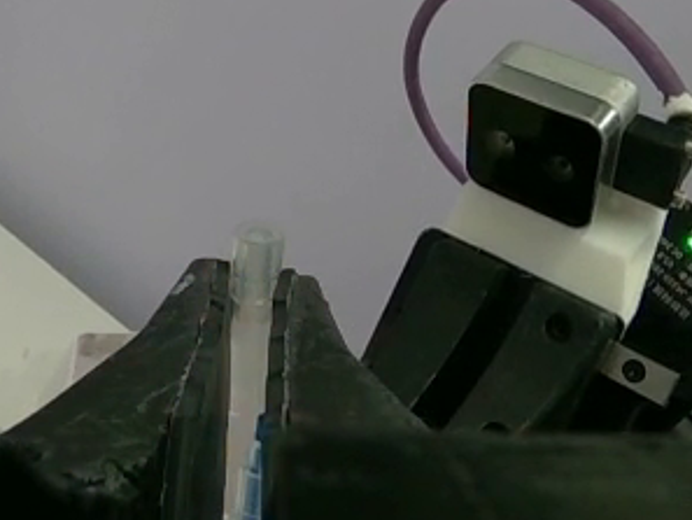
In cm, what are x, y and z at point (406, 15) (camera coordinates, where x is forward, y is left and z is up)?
(78.2, -5.2, 21.2)

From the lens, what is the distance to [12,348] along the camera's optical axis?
30.72 inches

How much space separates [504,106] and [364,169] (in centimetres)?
58.0

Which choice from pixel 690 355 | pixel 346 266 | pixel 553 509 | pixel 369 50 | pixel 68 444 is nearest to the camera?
pixel 553 509

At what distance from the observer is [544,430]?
25.6 cm

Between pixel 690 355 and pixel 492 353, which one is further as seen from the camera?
pixel 690 355

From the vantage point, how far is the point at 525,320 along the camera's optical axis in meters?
0.253

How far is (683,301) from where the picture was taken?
308 millimetres

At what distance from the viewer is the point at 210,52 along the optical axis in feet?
2.757

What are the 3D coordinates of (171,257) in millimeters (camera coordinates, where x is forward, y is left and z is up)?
(912, 176, 3)

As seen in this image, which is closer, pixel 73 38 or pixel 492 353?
pixel 492 353

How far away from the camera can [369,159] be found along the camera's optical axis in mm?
829

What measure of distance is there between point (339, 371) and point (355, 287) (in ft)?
2.520

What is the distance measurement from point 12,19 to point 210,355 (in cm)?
88.3

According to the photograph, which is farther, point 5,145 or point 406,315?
point 5,145

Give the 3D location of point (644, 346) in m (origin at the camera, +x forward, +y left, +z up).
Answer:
(0.312, -0.098, -0.028)

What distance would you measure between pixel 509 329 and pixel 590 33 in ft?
1.774

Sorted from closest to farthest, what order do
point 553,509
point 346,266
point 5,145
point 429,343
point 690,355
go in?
point 553,509 → point 429,343 → point 690,355 → point 346,266 → point 5,145

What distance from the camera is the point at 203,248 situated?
0.899 m

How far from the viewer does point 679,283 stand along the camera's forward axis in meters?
0.308

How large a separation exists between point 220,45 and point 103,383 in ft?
2.548

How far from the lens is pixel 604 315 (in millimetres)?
247

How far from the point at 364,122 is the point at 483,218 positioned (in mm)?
557
